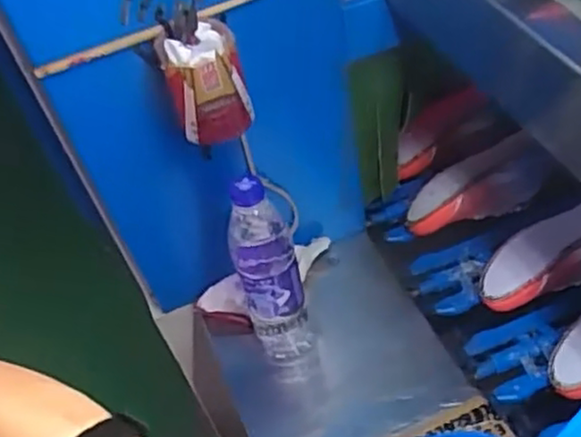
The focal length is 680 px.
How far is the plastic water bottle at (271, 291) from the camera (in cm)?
71.8
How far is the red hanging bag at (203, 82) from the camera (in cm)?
59.5
